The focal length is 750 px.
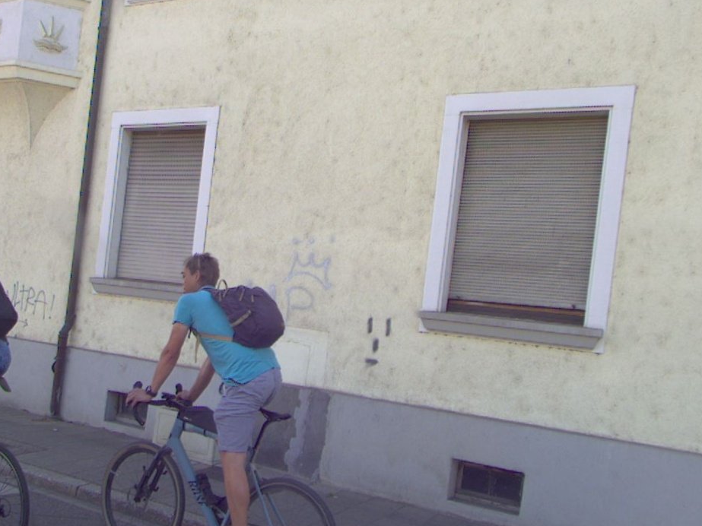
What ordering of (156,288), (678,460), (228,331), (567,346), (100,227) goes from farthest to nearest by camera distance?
(100,227), (156,288), (567,346), (678,460), (228,331)

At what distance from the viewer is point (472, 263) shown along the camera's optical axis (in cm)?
705

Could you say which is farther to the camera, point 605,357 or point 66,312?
point 66,312

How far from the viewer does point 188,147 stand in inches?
333

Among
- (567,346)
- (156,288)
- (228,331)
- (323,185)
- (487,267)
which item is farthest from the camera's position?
(156,288)

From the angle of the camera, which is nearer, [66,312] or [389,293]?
[389,293]

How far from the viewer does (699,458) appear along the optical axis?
19.6 ft

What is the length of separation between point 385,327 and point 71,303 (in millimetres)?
3880

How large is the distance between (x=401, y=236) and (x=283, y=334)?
309 centimetres

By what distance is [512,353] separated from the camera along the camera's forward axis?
666 centimetres

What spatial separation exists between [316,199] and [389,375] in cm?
183

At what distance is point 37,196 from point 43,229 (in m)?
0.43

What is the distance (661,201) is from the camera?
640cm

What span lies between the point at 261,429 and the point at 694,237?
12.7 ft

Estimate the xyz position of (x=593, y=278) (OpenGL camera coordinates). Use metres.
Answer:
(1.96, -0.14, -6.54)

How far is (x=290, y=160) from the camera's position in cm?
771

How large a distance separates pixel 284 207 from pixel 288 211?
6 centimetres

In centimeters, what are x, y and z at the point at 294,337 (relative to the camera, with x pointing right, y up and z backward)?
(-34, -43, -445)

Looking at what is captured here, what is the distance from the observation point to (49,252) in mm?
8951

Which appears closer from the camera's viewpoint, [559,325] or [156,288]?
[559,325]

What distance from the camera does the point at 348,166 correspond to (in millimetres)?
7449

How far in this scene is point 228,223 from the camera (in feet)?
26.1

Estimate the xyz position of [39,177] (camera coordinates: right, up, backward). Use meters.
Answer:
(-3.91, 1.05, -9.12)
